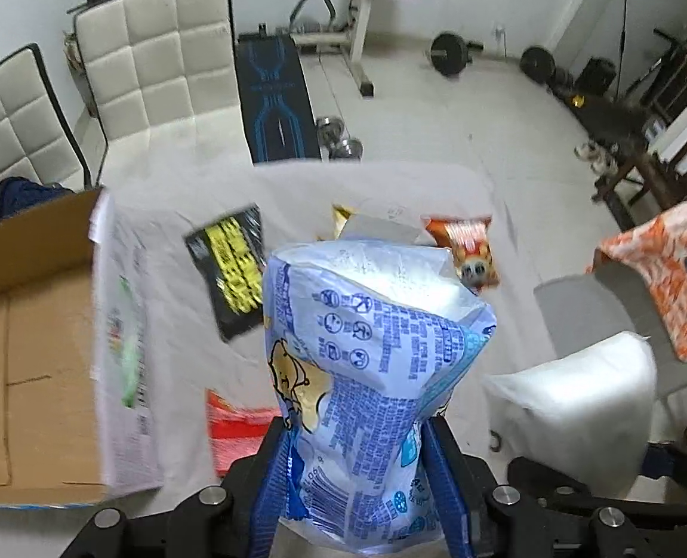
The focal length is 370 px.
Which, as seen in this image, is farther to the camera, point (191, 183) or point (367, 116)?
point (367, 116)

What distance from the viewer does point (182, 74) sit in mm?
791

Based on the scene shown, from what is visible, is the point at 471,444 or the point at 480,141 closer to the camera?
the point at 471,444

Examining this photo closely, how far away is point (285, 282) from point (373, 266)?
0.080ft

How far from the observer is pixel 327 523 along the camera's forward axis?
0.295 feet

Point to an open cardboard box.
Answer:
[2, 366]

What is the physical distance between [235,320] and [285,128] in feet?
3.855

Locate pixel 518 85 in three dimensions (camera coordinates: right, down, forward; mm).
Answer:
(1190, -1406, 2099)

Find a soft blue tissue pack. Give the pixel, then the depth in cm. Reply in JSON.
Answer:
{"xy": [372, 378], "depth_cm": 8.1}

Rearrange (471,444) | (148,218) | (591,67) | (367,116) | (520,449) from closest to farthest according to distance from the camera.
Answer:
1. (520,449)
2. (471,444)
3. (148,218)
4. (367,116)
5. (591,67)

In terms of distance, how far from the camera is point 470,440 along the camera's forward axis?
30.6 centimetres

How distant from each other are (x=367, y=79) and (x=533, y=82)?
4.689ft

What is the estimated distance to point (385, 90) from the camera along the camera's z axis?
5.742ft

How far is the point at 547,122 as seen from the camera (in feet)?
6.285

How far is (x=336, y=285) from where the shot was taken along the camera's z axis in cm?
8.6

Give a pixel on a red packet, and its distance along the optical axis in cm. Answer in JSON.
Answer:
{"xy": [235, 432], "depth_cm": 27.3}

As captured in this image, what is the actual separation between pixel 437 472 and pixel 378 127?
66.35 inches

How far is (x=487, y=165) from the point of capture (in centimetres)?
157.8

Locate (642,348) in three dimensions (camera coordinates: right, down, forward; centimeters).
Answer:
(13.1, 2.5, 11.9)

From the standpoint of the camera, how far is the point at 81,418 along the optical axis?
26.8cm
